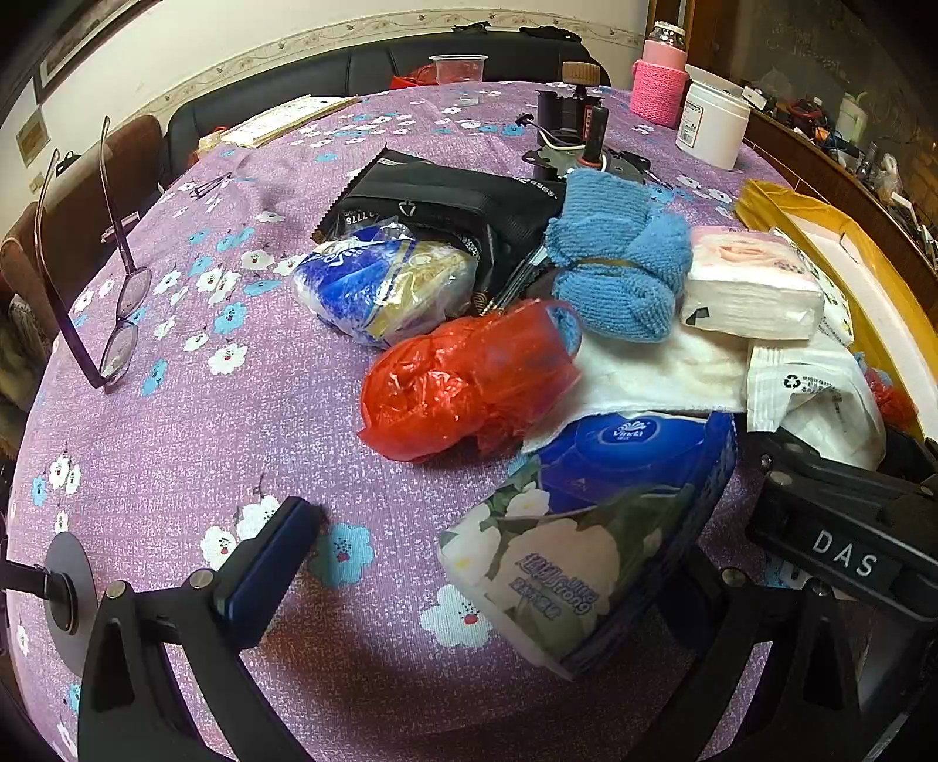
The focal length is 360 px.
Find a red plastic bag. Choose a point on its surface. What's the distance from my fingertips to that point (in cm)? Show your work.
Where the fingertips would meet: at (467, 488), depth ≈ 13.1 cm
Red plastic bag: at (483, 377), depth ≈ 9.1 cm
Forward = object depth − fingertip depth = 9.1 − 13.1 = -4.0 cm
Right of the fingertips ≈ 0.4 cm
Down from the fingertips ≈ -3.9 cm
Distance = √(forward² + right² + down²) = √((-4.0)² + 0.4² + (-3.9)²) = 5.6 cm
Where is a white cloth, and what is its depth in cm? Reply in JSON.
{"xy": [695, 371], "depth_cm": 11.8}
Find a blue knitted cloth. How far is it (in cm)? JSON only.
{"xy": [610, 220], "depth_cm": 9.7}
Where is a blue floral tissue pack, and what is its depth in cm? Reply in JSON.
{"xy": [623, 503], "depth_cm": 6.9}
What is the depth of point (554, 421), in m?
0.12
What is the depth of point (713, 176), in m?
0.28
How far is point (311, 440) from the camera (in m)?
0.12
